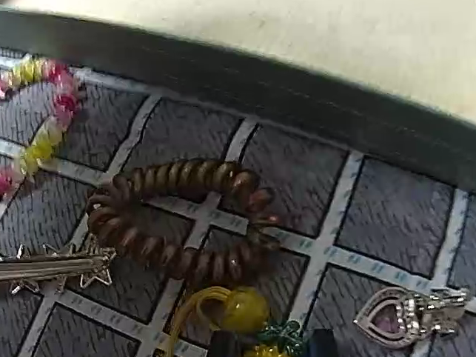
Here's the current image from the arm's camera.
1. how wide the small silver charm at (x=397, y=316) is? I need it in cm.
1.6
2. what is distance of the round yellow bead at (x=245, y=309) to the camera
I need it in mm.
130
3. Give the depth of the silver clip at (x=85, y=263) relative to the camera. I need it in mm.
139
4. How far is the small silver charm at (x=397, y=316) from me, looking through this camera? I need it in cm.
13.2
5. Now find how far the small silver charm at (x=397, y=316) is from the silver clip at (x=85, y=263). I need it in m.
0.100
